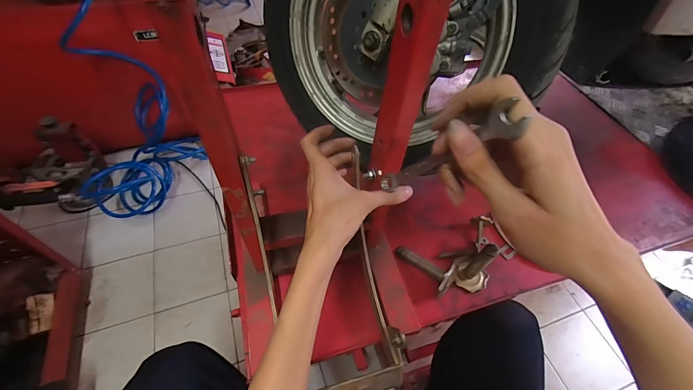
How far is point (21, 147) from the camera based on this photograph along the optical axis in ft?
3.928

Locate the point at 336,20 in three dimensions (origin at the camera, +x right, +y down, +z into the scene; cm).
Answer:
(-1.4, -25.2, 45.6)

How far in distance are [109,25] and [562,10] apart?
43.00 inches

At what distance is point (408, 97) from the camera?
0.255 metres

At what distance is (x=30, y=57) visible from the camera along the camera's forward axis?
115.9 centimetres

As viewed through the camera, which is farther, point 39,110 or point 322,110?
point 39,110

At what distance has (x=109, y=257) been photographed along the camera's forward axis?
1049mm

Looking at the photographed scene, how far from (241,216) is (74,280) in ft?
2.739

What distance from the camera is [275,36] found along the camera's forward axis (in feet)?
1.715

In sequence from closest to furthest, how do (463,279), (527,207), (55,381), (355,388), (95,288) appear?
1. (527,207)
2. (355,388)
3. (463,279)
4. (55,381)
5. (95,288)

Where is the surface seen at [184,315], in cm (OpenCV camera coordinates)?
(-44.8, 33.2, 87.3)

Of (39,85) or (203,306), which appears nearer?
(203,306)

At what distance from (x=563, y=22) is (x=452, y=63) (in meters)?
0.137

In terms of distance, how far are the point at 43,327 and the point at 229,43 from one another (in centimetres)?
160.0

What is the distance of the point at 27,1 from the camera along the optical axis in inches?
43.56

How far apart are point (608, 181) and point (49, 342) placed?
4.429 feet

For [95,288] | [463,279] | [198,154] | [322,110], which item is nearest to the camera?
[463,279]

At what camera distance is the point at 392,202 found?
0.340 metres

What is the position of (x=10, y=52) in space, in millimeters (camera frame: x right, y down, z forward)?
(-1173, -498, 1103)

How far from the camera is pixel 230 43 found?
5.987 ft

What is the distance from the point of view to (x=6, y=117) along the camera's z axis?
1.144 m

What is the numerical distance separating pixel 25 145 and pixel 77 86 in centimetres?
31.1

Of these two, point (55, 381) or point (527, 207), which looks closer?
point (527, 207)
